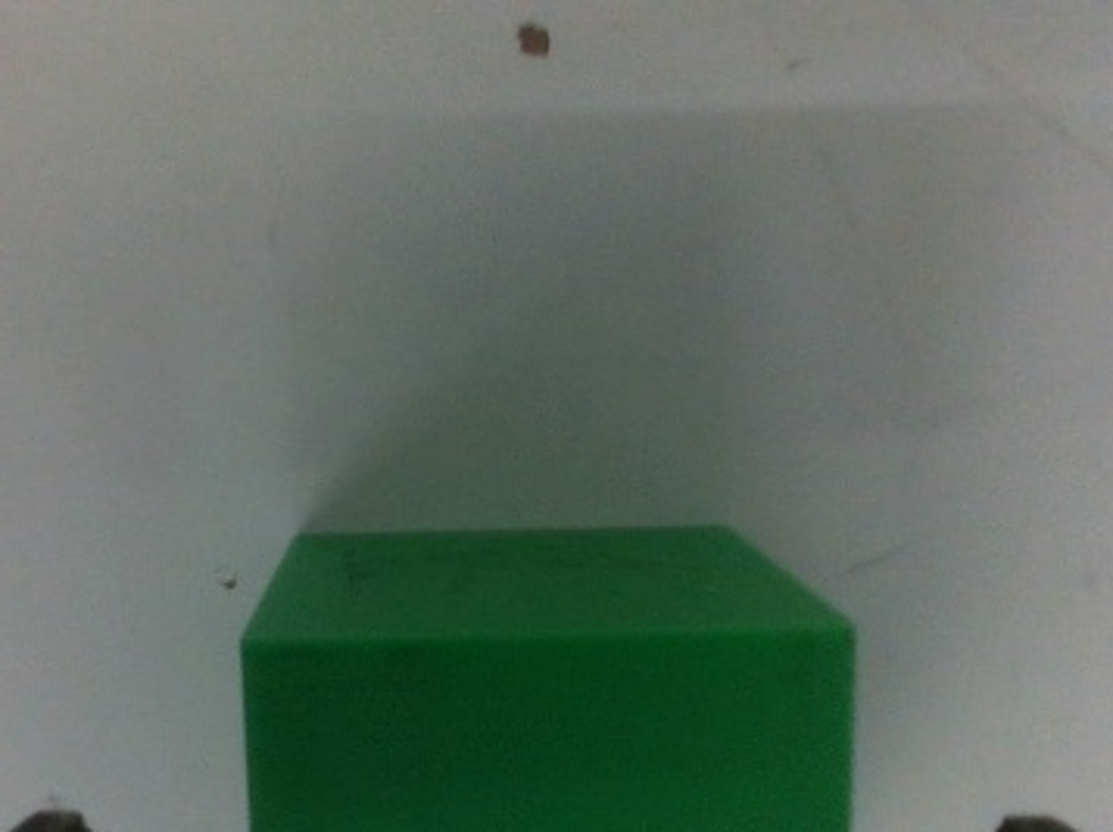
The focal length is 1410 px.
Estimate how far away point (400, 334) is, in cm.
15.6
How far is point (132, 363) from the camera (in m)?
0.156
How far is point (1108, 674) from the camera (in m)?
0.165
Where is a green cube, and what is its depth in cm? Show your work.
Location: (553, 699)
Endpoints: (250, 824), (849, 824)
Size in the image = 849 - 250 = 599 px
Real size ≈ 5.2 cm
Depth = focal length × real size / size in the image = 1410 × 5.2 / 599 = 12.2 cm
